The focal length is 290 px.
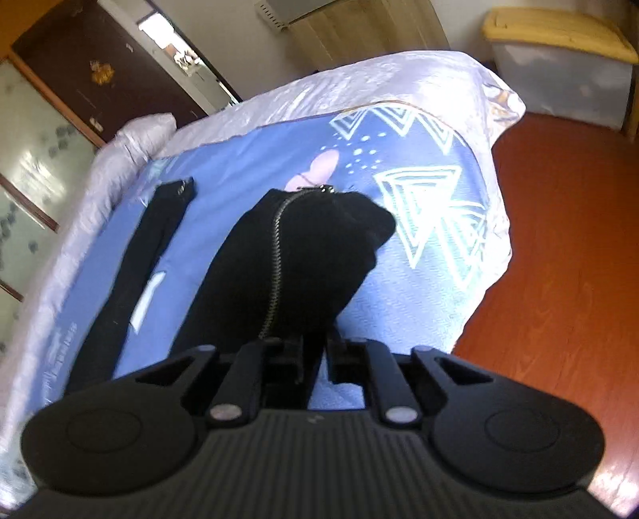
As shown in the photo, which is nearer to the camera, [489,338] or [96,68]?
[489,338]

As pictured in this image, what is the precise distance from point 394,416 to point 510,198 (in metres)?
0.76

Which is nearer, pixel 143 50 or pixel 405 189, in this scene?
pixel 405 189

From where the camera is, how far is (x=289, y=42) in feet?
4.57

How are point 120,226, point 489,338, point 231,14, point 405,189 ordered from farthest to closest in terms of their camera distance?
point 231,14
point 120,226
point 489,338
point 405,189

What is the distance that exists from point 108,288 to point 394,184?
61.3 cm

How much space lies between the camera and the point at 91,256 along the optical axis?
770 mm

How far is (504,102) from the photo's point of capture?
0.30 metres

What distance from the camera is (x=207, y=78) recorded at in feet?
8.38

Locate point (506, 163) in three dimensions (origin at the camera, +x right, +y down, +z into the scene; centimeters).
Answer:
(53.3, -25.3, 67.2)

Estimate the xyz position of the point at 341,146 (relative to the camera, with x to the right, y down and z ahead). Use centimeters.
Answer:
(2.2, -8.8, 23.1)

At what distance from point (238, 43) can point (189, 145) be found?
56.38 inches

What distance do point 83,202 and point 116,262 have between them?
0.45 metres

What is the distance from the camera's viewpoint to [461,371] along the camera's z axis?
7.2cm

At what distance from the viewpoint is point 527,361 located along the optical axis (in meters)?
0.43

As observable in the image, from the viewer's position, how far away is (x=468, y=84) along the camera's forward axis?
0.786ft

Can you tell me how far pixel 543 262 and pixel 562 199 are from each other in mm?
194

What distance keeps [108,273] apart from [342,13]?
96.7 centimetres

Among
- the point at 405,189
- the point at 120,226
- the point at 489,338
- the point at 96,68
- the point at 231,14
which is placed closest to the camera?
the point at 405,189

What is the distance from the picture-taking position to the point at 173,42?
211.2 centimetres

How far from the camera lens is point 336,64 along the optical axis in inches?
35.22

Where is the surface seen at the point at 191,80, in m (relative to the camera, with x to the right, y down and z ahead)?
(-1.273, -1.797, 2.493)

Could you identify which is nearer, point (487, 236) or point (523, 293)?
point (487, 236)
